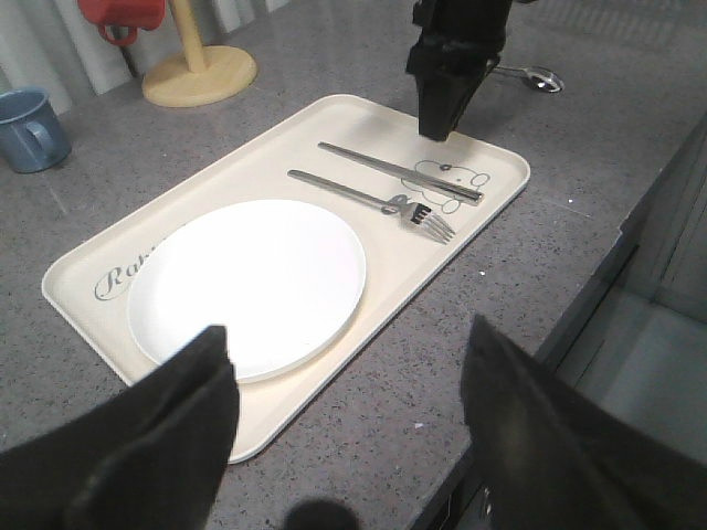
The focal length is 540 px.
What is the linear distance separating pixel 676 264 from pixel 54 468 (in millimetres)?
1406

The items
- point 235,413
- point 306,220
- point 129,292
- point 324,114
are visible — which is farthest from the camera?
point 324,114

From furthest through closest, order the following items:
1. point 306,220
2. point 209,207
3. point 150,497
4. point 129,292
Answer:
point 209,207, point 306,220, point 129,292, point 150,497

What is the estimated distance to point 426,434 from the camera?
335mm

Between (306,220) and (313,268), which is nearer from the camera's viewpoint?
(313,268)

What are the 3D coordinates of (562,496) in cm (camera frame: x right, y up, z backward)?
(2.9, -3.6, -7.6)

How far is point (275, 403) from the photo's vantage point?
36.0cm

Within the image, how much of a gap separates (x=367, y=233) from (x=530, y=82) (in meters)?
0.303

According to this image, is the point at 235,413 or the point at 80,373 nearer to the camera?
the point at 235,413

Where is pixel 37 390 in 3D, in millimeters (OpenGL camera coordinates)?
(-227, -107, -391)

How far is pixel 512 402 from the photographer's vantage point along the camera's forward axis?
0.304 ft

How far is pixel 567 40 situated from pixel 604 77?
0.345 feet

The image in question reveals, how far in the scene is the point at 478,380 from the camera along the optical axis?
0.108 m

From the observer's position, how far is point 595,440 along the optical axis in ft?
0.240

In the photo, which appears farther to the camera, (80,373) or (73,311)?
(73,311)

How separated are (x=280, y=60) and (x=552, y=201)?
444 mm

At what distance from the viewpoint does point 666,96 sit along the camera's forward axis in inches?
22.57

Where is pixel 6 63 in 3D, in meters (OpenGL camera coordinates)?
(-0.404, 0.205, -0.633)

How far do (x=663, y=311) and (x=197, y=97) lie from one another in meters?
1.237

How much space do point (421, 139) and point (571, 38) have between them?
0.942 feet

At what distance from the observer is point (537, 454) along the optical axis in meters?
0.084

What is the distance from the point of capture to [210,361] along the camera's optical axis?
97 millimetres

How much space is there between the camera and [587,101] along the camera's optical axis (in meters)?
0.585
